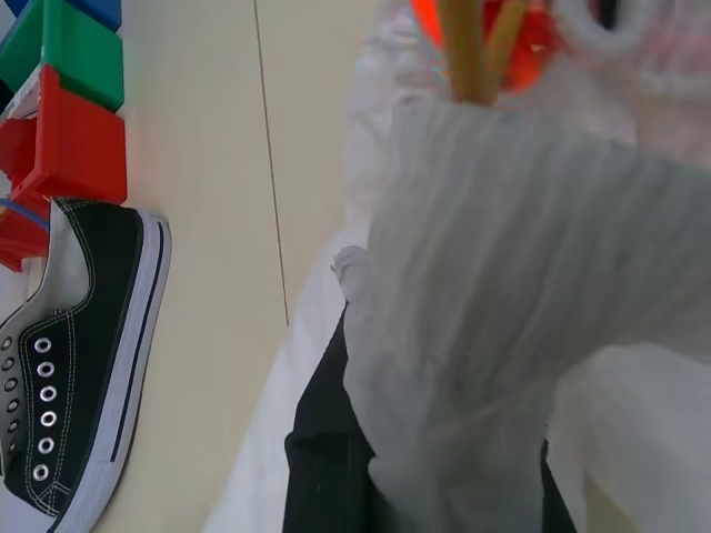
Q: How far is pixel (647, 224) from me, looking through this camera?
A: about 7 cm
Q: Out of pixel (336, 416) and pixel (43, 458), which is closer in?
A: pixel (336, 416)
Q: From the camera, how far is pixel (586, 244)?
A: about 7 cm
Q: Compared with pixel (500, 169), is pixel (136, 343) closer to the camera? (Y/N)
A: N
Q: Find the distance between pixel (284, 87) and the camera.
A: about 29 cm
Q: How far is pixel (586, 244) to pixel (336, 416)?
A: about 5 cm
